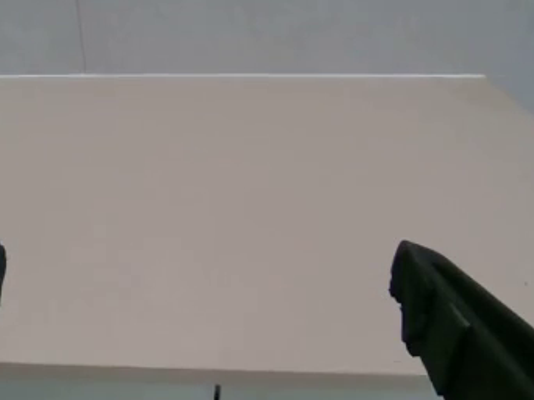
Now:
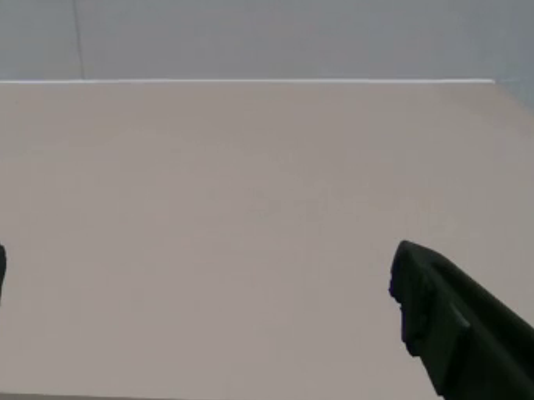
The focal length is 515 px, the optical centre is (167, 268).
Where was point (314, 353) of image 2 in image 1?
[307, 326]
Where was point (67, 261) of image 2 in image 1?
[71, 242]
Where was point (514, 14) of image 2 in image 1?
[504, 11]
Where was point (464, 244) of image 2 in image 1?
[452, 226]
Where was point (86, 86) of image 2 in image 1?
[88, 80]
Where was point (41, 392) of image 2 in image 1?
[46, 361]
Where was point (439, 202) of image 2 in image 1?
[429, 187]
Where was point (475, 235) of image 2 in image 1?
[463, 218]
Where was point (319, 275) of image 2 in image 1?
[312, 255]
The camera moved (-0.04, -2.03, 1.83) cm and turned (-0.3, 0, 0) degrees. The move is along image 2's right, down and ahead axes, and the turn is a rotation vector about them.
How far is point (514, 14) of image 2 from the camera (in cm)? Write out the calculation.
Match in image 1: (504, 11)
Lens distortion: small
With the camera's turn undone = (504, 11) rotated by (0.3, 0, 0) degrees = (505, 8)
Disparity in x = 505 − 514 = -9 px, too small to triangulate
Estimated depth ≈ 76.4 cm
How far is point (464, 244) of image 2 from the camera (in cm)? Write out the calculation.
Match in image 1: (452, 226)
Lens distortion: small
With the camera's turn undone = (452, 226) rotated by (0.3, 0, 0) degrees = (452, 223)
Disparity in y = 223 − 244 = -21 px
Pixels from centre = 223 − 268 = -45 px
Depth = (focal length × move down − pixels from centre × move ahead) / disparity = (515 × (-2.03) − (-45) × 1.83) / (-21) = (-1045.45 − (-82.35)) / (-21) = -963.1 / (-21) = 45.9 cm
